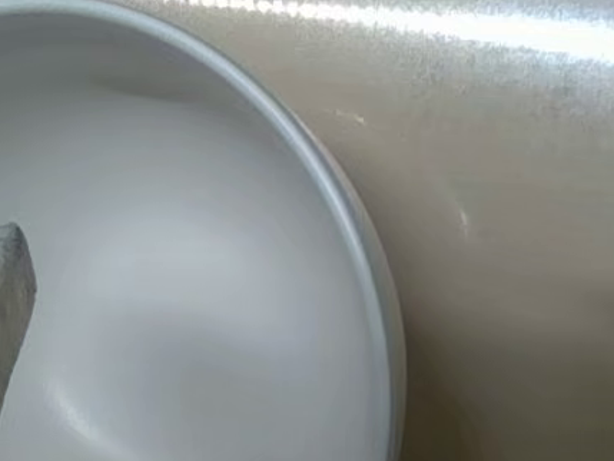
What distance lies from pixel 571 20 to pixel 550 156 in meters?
0.022

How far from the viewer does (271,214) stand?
0.550 feet

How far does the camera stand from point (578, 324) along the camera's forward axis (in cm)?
15.4

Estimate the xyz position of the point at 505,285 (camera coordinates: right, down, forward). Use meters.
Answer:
(0.034, 0.009, 0.158)

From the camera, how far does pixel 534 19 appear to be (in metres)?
0.157

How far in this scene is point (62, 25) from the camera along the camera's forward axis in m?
0.131

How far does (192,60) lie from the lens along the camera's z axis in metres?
0.120

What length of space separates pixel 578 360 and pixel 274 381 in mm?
54

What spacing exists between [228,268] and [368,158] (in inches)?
1.28

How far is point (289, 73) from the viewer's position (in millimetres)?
168

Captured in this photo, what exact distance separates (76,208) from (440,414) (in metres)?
0.078

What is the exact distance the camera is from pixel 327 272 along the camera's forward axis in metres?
0.165

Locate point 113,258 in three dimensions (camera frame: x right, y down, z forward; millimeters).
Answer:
(-37, 5, 177)

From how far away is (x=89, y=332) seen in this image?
179 millimetres

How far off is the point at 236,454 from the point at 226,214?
0.147 feet

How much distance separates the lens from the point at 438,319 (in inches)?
6.35

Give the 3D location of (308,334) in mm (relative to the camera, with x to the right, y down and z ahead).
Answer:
(0, 19, 166)

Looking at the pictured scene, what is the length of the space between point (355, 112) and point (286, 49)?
0.056ft
